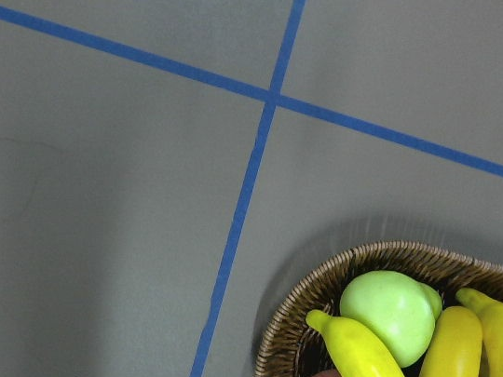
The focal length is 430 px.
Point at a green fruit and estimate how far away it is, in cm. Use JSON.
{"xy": [385, 300], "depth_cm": 32.1}
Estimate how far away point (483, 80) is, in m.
0.384
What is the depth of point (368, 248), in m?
0.339
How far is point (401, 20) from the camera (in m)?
0.372
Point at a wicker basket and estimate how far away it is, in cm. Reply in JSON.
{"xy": [292, 355], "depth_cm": 36.4}
